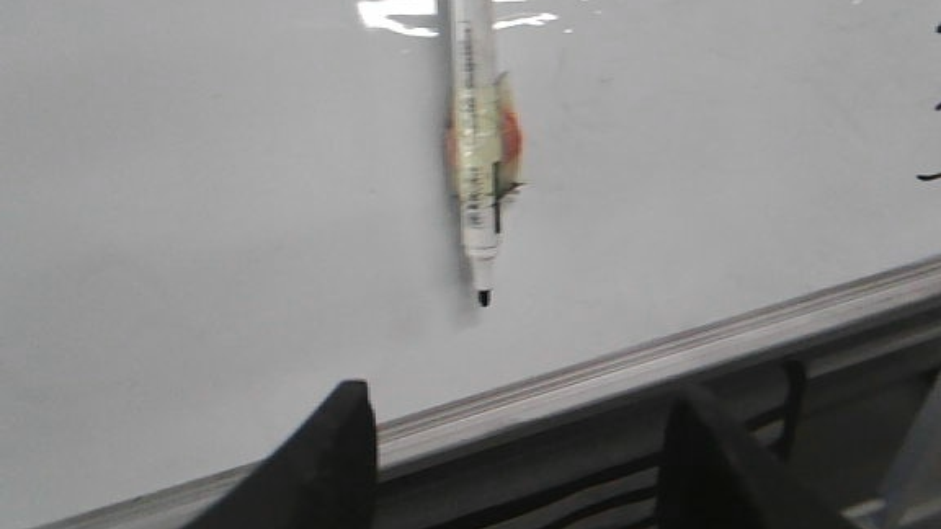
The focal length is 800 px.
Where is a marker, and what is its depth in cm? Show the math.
Location: (477, 116)
Edge pixels: (453, 121), (498, 119)
Span in the image = √((498 − 453)² + (121 − 119)²) = 45 px
True span ≈ 1.7 cm
Distance from the camera = focal length × true span / span in the image = 800 × 1.7 / 45 = 30.2 cm
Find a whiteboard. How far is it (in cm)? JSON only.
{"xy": [231, 227], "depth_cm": 30.0}
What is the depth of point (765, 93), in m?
0.340
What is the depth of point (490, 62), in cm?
28.7
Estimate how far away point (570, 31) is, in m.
0.314
